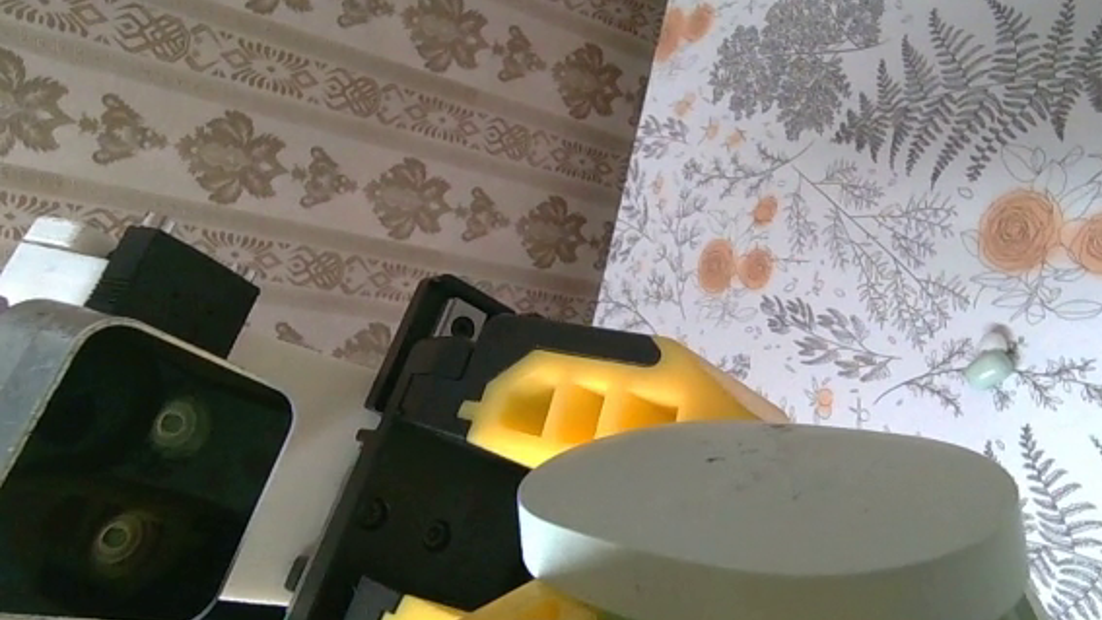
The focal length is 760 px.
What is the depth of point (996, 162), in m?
0.374
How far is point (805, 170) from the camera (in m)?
0.480
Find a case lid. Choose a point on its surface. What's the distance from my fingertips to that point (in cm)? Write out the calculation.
Where the fingertips would meet: pixel (637, 607), depth ≈ 9.3 cm
Case lid: pixel (753, 537), depth ≈ 7.2 cm
Forward = object depth - fingertip depth = 7.2 - 9.3 = -2.1 cm
Right of the fingertips ≈ 1.1 cm
Down from the fingertips ≈ -1.5 cm
Distance = √(forward² + right² + down²) = √((-2.1)² + 1.1² + (-1.5)²) = 2.8 cm
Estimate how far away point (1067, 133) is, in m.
0.346
